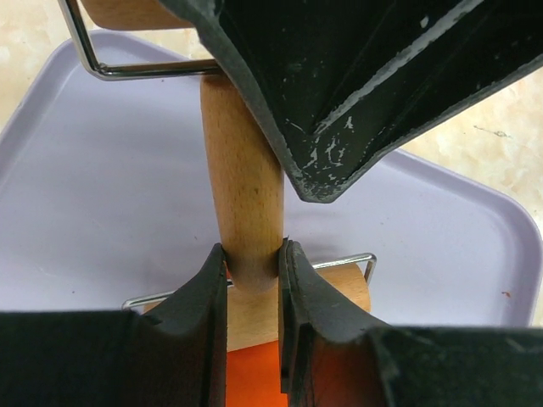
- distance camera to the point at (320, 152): 9.8 cm
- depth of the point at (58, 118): 21.0 cm
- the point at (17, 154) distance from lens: 20.3 cm
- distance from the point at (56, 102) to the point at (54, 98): 0.3 cm
